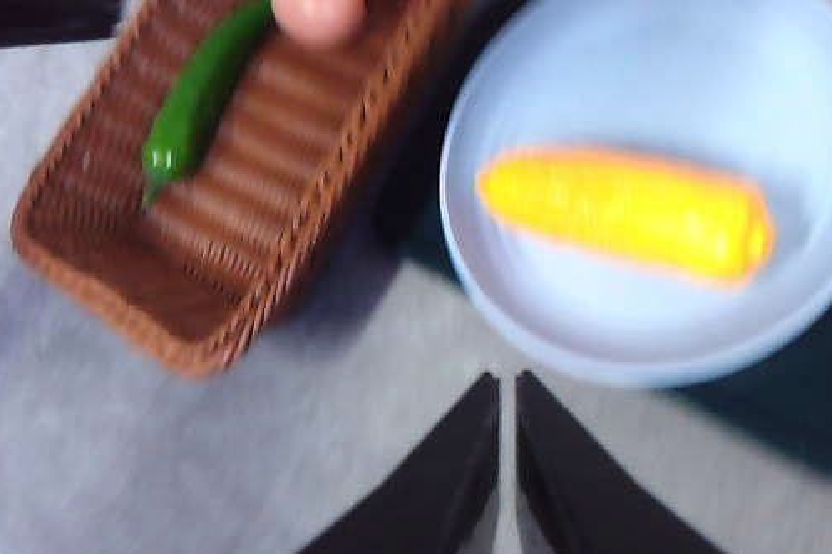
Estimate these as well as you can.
Imagine looking back at the camera from the far side of the scene. Would the corn be on your left or right compared to the green pepper located at (201, 91)?
A: right
B: left
B
Which way does the green pepper located at (201, 91) slide in the picture if it's pulled away from the corn, left or right?
A: left
B: right
A
Which image direction, right or left, takes a centred tool toward the basket located at (290, 148)?
A: right
B: left
B
